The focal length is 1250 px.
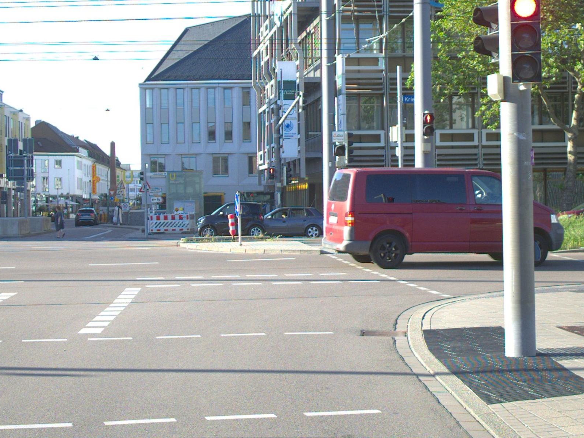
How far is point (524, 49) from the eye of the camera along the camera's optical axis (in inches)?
2351

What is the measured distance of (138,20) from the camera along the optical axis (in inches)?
1455

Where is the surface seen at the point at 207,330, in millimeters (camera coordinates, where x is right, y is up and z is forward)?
(-940, -1240, 13962)

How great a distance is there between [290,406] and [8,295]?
10.8 m

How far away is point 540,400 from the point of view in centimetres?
907

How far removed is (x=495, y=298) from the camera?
59.2 feet

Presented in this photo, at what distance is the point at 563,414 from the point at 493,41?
175 ft

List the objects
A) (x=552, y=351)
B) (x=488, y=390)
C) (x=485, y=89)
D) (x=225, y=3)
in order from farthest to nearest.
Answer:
(x=485, y=89), (x=225, y=3), (x=552, y=351), (x=488, y=390)

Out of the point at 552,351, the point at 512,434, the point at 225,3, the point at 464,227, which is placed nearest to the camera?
the point at 512,434

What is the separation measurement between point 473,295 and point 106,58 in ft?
66.7

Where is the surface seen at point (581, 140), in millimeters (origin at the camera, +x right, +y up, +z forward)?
(14449, 3892, 62752)

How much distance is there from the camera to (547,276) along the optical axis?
74.7 feet

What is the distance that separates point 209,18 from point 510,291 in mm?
19814

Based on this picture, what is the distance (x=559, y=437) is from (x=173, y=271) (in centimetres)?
1660

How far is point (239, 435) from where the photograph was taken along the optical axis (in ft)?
26.1

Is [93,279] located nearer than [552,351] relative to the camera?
No

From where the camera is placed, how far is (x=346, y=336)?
43.9ft

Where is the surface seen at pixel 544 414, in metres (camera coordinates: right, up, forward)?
(1.74, -1.34, 8.66)

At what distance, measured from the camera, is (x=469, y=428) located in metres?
8.24

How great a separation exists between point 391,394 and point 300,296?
9.13m

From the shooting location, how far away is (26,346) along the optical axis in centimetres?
1250

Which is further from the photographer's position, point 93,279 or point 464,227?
point 464,227

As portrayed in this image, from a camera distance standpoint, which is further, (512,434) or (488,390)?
(488,390)
